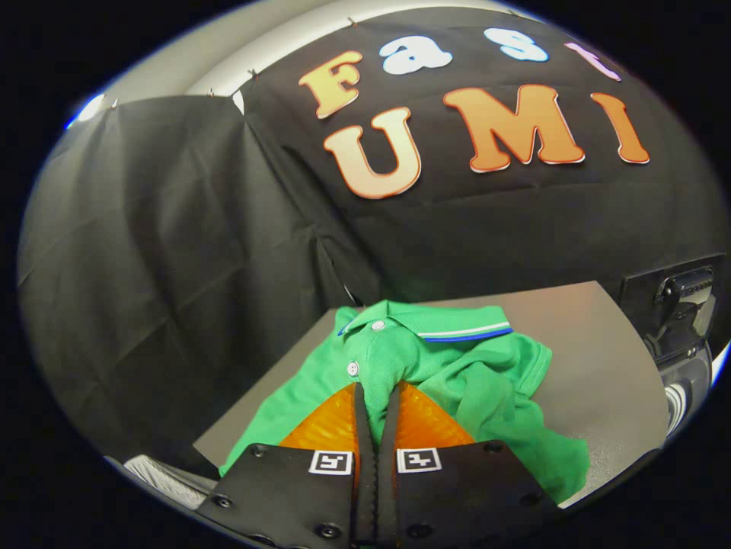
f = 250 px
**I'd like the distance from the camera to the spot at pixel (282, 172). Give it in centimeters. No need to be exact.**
Somewhere near 91 cm.

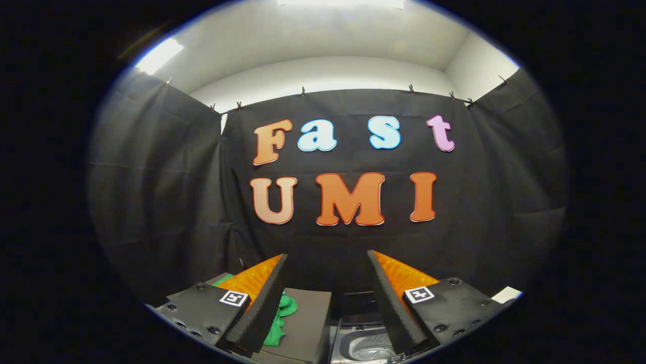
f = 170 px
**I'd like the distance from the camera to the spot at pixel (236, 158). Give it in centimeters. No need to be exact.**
Somewhere near 117 cm.

